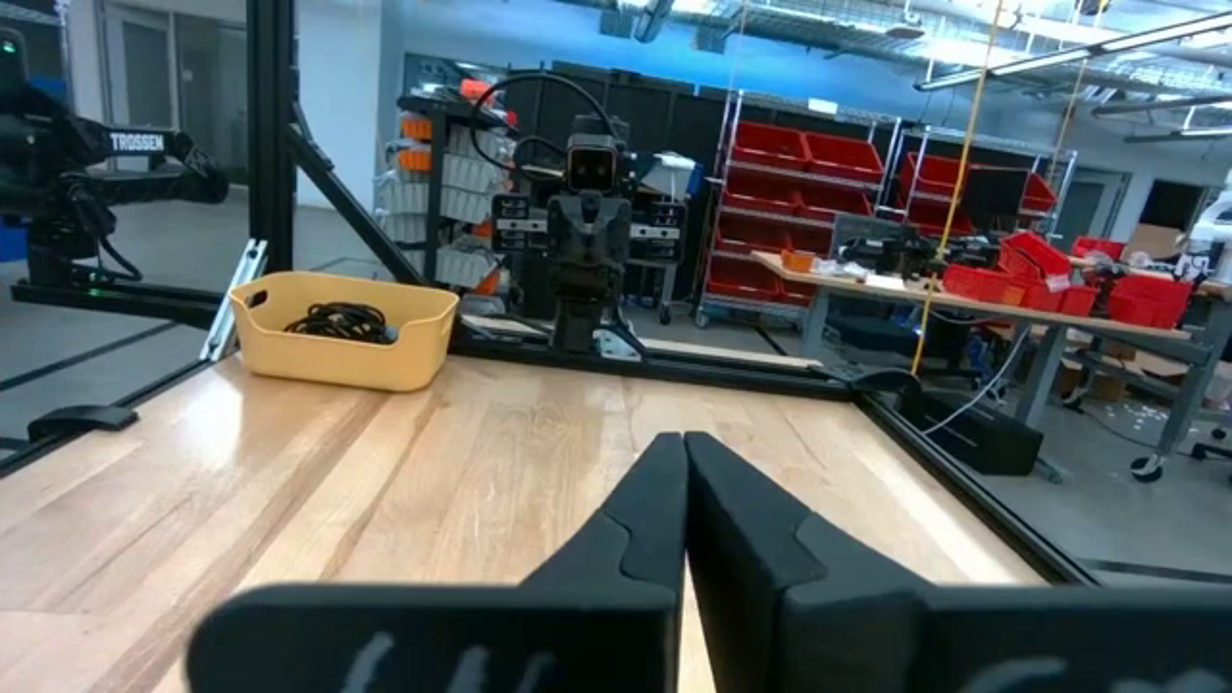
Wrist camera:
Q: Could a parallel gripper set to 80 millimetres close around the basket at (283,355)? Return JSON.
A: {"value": false}
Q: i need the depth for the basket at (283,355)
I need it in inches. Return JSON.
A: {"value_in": 22.8}
